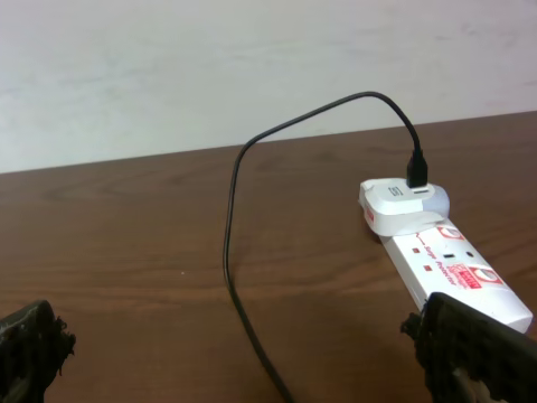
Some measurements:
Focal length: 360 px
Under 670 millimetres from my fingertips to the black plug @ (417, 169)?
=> Yes
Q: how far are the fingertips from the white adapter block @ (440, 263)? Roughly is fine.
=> From the end effector fingertips to the white adapter block @ (440, 263) it is 0.27 metres.
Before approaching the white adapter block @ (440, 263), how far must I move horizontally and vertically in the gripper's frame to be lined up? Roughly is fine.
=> In the gripper frame, pointing the fingers straight at the white adapter block @ (440, 263) calls for a shift of 0.17 metres right and 0.10 metres down.
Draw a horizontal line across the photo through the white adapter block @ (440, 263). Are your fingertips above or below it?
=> The fingertips appear below the white adapter block @ (440, 263) in the photo.
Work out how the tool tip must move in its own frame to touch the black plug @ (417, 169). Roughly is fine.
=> In the tool frame, the offset from the fingertips to the black plug @ (417, 169) is 0.17 metres right, 0.04 metres down and 0.24 metres forward.
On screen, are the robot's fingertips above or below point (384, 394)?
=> The robot's fingertips appear above point (384, 394) in the picture.
